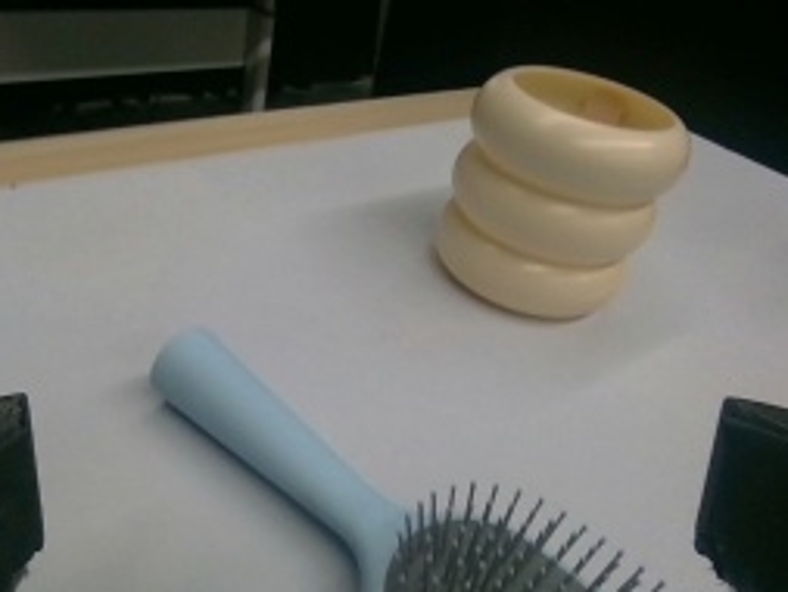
Prompt: Is the brush handle at pixel (204,381) over 5 centimetres wide?
a. Yes
b. No
Response: b

Prompt: State which way the brush handle at pixel (204,381) must move sideways for it to be horizontally centred in the photo.
a. right
b. left
Response: a

